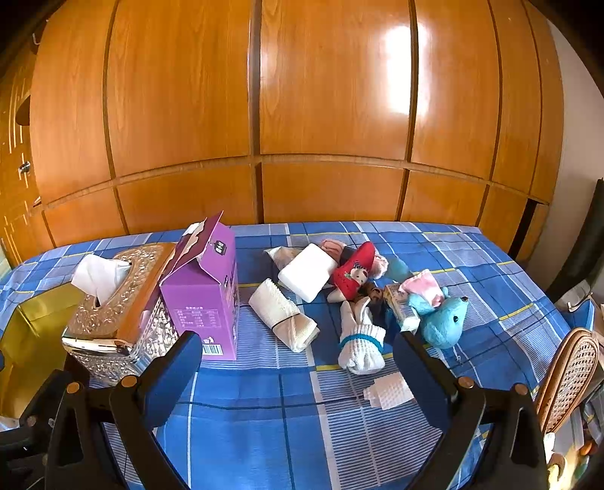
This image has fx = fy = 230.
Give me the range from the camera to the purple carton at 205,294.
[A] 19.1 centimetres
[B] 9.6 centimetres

A

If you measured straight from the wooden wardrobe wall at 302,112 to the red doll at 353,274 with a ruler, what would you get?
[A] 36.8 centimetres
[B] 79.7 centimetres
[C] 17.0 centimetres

A

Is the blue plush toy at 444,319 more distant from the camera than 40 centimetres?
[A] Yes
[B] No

B

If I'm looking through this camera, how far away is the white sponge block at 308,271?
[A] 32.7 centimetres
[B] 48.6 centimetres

A

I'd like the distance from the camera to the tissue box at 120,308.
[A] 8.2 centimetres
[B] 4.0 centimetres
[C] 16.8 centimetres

C

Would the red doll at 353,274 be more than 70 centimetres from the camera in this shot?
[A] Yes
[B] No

B

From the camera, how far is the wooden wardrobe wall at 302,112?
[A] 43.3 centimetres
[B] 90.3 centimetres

A

